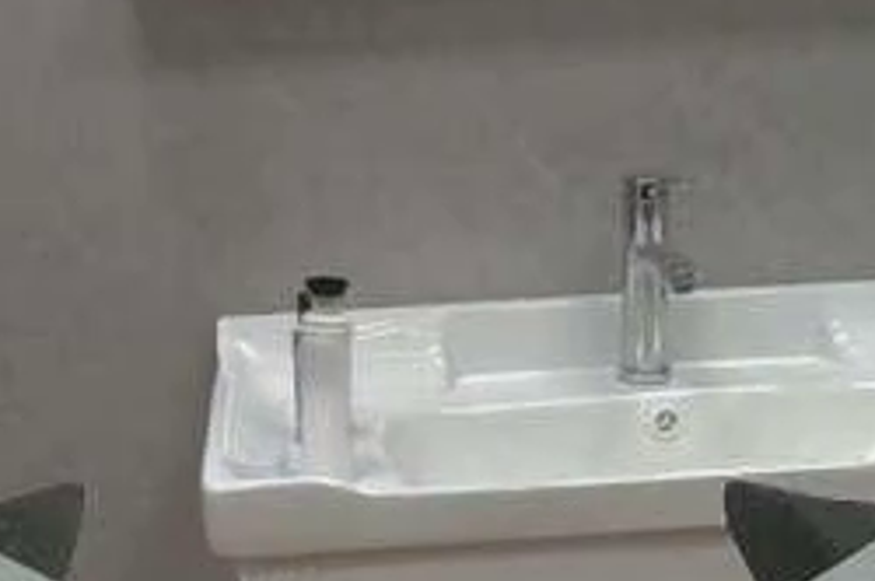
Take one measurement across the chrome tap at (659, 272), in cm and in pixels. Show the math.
True size ≈ 19.2 cm
Endpoints: (659, 176), (659, 383)
Size in the image = 383 - 176 = 207 px
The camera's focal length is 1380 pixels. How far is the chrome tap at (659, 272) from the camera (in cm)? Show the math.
Depth = focal length × true size / size in the image = 1380 × 19.2 / 207 = 128.0 cm
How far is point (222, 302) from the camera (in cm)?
130.5
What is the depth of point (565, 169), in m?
1.314
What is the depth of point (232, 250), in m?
1.301
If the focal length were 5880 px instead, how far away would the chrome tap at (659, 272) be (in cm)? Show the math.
Depth = focal length × true size / size in the image = 5880 × 19.2 / 207 = 545.4 cm
